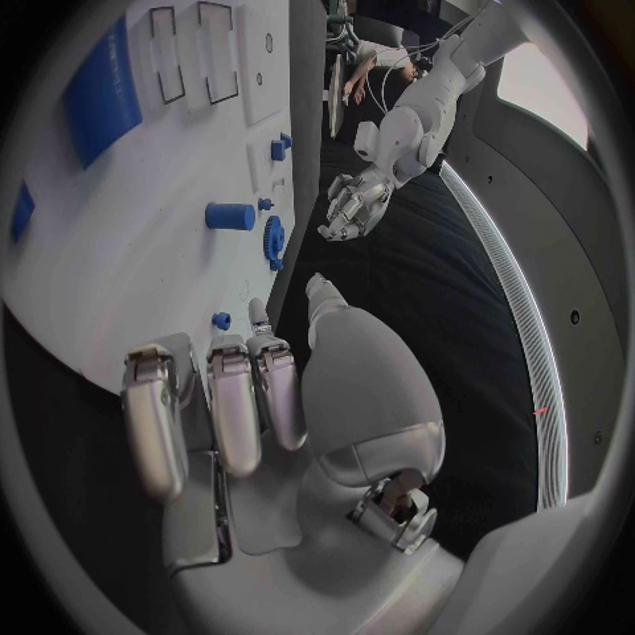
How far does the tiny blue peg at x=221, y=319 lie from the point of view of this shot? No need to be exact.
15 centimetres
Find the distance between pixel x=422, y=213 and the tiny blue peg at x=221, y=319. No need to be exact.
180 centimetres
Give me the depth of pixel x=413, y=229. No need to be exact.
118 centimetres
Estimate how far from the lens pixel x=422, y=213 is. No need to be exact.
135 centimetres
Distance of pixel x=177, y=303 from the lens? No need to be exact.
10 centimetres
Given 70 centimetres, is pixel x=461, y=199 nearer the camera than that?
nope
